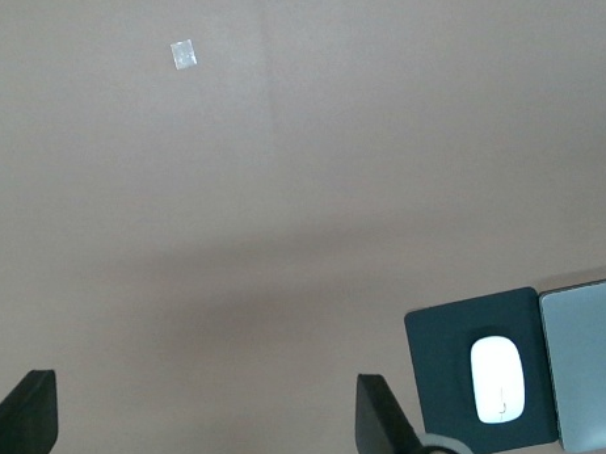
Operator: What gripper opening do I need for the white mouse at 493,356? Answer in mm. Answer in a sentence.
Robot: The width across the white mouse at 493,356 works out to 60mm.
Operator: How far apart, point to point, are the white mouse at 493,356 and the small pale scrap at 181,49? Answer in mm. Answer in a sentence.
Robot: The distance separating the white mouse at 493,356 and the small pale scrap at 181,49 is roughly 527mm.
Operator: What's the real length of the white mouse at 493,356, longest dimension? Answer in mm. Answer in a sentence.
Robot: The actual length of the white mouse at 493,356 is close to 111mm.
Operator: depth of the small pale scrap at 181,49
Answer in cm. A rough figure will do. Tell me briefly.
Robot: The depth of the small pale scrap at 181,49 is 59cm.
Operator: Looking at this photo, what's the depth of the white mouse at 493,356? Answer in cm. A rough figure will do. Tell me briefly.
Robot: The white mouse at 493,356 is at a depth of 62cm.
